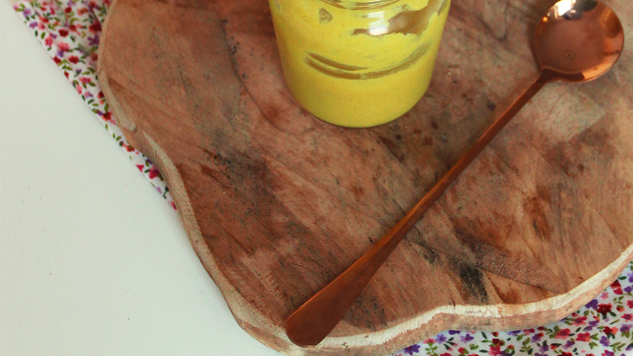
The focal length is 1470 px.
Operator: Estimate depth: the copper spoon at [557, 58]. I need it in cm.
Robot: 59.4 cm
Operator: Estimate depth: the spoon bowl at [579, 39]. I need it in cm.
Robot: 59.5 cm
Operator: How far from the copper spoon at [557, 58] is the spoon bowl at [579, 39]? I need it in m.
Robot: 0.012 m
